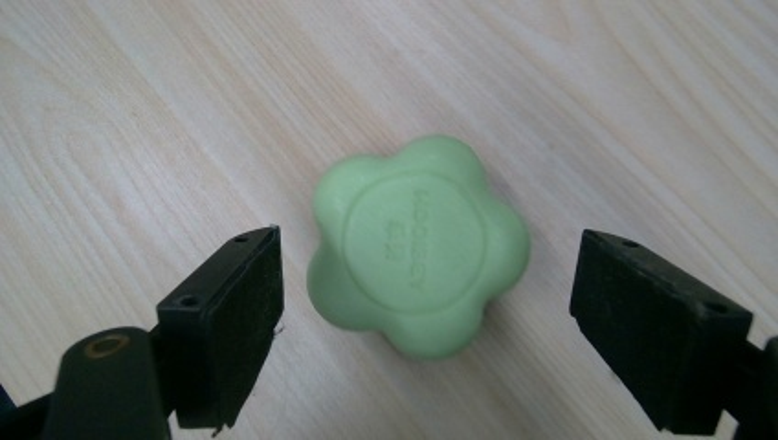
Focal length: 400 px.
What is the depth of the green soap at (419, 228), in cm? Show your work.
Actual size ≈ 6.2 cm
Endpoints: (343, 327), (476, 156)
Apparent size = √((476 - 343)² + (327 - 156)²) = 217 px
Depth = focal length × actual size / apparent size = 400 × 6.2 / 217 = 11.4 cm
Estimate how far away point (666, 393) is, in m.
0.07
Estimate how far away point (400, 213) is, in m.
0.11
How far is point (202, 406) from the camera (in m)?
0.07
